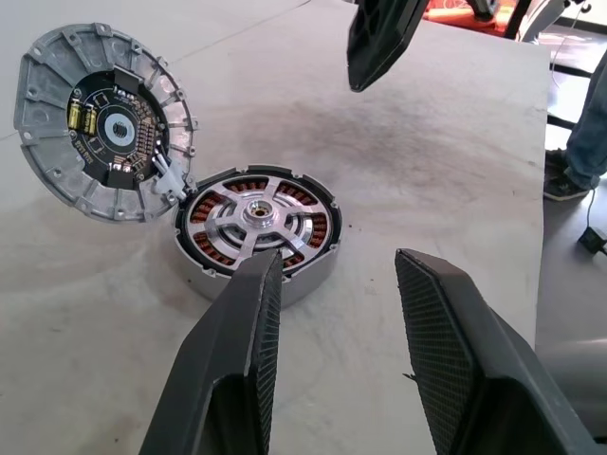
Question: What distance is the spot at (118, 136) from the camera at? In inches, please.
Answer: Roughly 7 in from the viewpoint.

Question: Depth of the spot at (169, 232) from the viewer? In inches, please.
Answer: The depth is 9 in.

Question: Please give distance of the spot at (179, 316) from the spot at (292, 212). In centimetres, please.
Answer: Around 8 cm, point to point.

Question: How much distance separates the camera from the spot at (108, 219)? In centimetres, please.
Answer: Maybe 17 cm.

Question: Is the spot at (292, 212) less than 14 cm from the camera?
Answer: No.

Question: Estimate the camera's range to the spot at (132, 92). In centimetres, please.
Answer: That's 18 cm.

